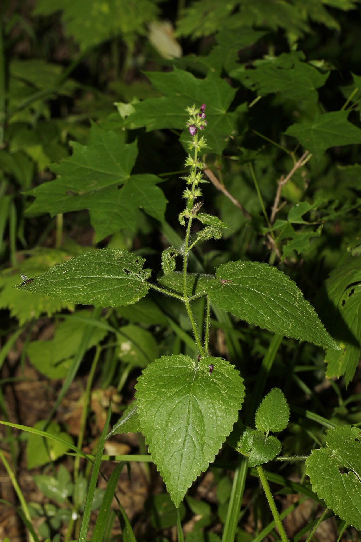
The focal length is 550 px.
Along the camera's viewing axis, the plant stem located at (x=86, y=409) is 18.3in out.
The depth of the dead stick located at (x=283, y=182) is 16.8in.
